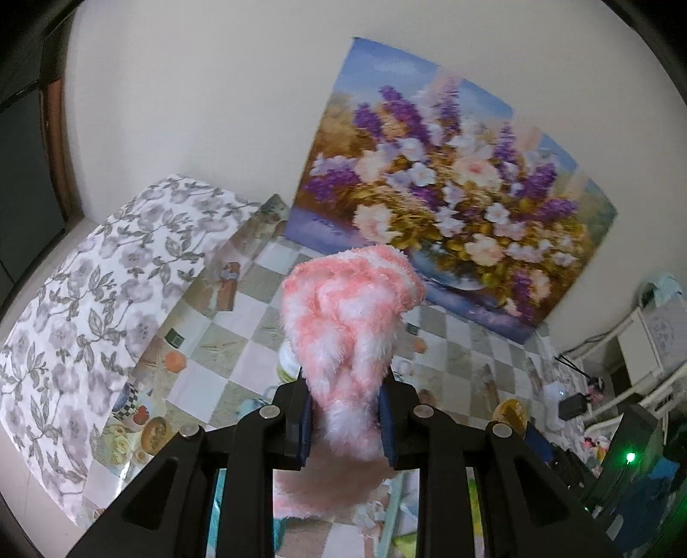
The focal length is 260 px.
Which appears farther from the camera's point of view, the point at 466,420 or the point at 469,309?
the point at 469,309

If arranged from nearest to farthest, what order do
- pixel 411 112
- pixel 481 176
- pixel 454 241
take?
pixel 411 112 → pixel 481 176 → pixel 454 241

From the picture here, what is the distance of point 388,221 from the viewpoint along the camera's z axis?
0.434 metres

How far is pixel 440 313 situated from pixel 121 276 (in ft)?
1.943

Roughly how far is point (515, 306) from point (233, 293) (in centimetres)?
53.8

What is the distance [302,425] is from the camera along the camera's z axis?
0.075 meters

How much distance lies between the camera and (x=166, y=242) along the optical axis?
1.314 feet

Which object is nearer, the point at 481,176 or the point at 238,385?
the point at 238,385

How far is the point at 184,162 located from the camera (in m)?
0.518

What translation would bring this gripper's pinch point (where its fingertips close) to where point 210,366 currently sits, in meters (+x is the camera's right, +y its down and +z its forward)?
(-0.174, 0.060, 0.177)

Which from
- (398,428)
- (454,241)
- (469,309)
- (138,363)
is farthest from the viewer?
(469,309)

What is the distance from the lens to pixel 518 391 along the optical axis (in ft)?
1.391

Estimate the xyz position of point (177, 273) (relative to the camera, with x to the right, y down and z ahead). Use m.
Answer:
(-0.273, -0.036, 0.373)

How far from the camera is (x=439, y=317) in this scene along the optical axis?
482 mm

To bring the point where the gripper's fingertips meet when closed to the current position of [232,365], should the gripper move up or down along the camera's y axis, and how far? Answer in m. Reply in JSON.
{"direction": "down", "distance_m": 0.059}

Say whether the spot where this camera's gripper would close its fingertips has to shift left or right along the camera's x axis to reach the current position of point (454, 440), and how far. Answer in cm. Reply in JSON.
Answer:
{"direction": "right", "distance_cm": 3.2}

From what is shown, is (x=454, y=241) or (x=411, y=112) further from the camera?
(x=454, y=241)

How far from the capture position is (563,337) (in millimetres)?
561

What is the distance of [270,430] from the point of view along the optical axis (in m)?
0.072

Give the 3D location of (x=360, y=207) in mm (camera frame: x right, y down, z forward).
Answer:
(32, -149, 430)

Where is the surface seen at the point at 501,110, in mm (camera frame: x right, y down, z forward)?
(251, -289, 281)

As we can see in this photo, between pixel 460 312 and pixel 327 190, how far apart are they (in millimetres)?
351

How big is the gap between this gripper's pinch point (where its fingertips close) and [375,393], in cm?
4.3

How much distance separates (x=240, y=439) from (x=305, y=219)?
1.436 feet

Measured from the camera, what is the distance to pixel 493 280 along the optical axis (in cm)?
44.8

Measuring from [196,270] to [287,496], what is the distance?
1.270 ft

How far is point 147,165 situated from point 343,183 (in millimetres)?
617
